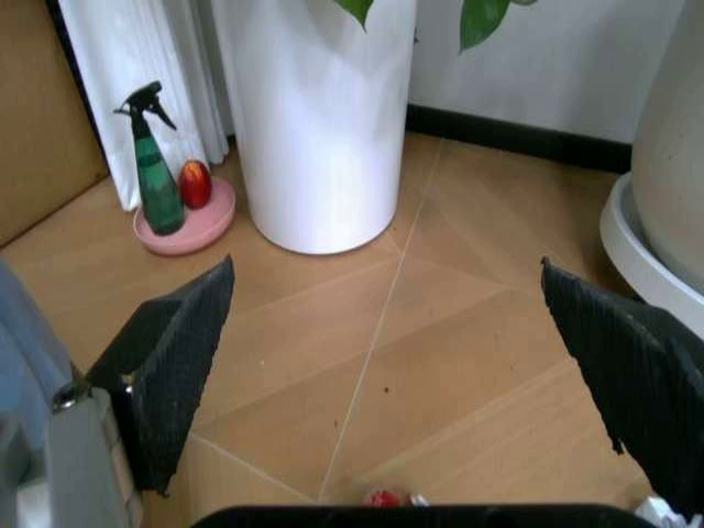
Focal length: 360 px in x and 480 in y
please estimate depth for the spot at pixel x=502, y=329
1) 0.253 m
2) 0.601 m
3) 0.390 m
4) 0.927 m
2
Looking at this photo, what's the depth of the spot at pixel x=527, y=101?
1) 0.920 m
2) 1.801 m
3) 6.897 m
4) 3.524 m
1
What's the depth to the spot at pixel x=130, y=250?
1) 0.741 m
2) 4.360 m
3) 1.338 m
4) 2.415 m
1
